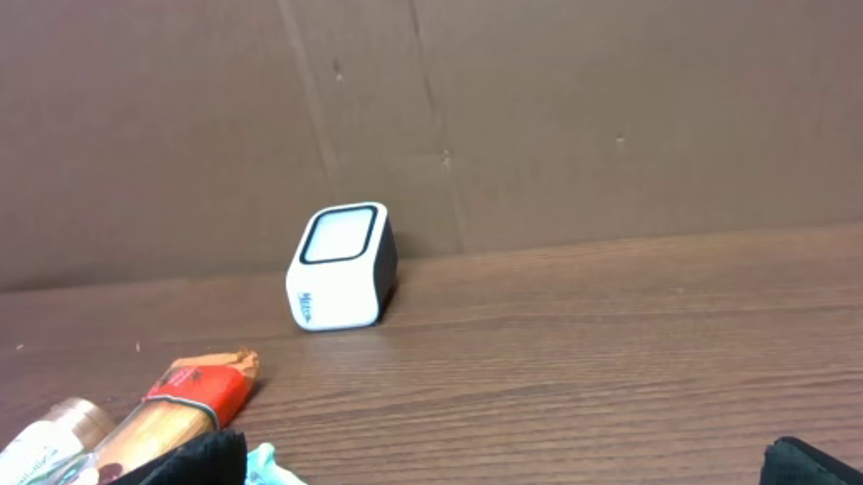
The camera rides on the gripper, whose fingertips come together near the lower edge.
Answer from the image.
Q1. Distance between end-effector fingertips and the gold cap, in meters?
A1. 0.440

